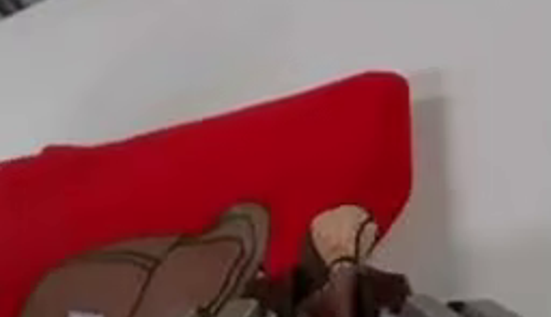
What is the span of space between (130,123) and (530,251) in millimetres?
251

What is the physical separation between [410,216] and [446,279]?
3.3 cm

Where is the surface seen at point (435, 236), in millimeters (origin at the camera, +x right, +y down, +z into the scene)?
(55, 26, 238)

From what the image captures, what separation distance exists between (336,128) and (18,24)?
413mm

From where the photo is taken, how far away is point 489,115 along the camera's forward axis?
262 millimetres

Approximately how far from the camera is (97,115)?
0.43m

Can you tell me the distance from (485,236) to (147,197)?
148mm

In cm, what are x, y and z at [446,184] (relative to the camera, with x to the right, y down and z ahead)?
(6.2, 0.9, 25.1)

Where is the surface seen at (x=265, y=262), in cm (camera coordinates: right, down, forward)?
(-0.3, 3.8, 26.2)

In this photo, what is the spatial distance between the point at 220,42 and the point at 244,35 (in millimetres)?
17

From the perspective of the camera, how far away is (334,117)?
28.2 centimetres

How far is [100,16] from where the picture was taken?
20.74 inches

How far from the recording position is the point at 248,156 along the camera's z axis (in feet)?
0.96

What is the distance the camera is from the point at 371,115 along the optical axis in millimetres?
275

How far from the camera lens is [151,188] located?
0.31 metres

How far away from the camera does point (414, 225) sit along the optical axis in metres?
0.25

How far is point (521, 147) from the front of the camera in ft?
0.80

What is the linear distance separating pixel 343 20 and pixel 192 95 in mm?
91
